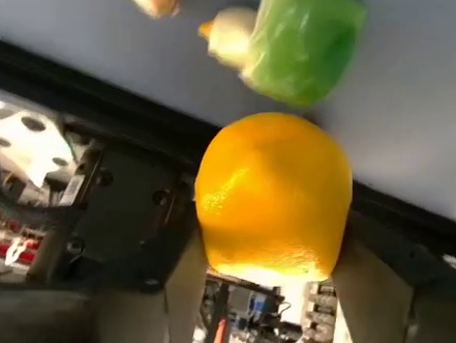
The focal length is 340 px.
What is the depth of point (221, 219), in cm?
8.6
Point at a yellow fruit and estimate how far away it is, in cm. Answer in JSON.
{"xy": [274, 175], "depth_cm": 8.1}
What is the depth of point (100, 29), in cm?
10.8
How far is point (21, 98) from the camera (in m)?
0.12
